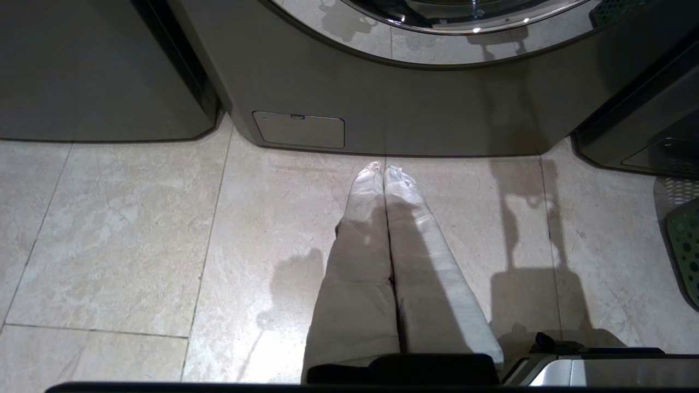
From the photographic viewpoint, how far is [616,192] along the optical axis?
2.395 feet

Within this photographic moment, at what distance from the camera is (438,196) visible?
28.60 inches

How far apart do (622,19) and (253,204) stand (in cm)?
62.7

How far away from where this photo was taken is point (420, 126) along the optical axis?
0.63 meters

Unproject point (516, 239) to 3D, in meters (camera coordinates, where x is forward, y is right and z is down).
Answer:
(0.696, 0.322, 0.082)

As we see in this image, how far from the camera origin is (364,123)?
625 mm

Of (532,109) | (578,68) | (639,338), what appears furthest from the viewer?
(639,338)

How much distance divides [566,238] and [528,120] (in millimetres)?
254

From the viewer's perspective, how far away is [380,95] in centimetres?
54.7

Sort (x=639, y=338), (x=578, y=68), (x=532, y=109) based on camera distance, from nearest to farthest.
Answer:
(x=578, y=68) < (x=532, y=109) < (x=639, y=338)

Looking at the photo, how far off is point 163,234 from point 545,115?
723mm

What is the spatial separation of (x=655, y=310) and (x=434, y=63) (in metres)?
0.61

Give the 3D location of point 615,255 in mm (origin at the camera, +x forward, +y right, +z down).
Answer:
(685, 507, 113)

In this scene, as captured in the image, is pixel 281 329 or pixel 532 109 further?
pixel 281 329

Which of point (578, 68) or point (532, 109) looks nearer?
point (578, 68)

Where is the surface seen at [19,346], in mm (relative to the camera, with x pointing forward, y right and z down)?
(642, -590, 269)

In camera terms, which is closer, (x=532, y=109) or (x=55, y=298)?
(x=532, y=109)

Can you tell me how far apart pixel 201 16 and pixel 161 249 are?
445 millimetres

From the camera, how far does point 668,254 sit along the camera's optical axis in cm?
68.7

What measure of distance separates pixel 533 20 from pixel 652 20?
0.14 meters

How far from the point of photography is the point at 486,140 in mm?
673

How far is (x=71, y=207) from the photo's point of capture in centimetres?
71.3

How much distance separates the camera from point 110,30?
18.73 inches
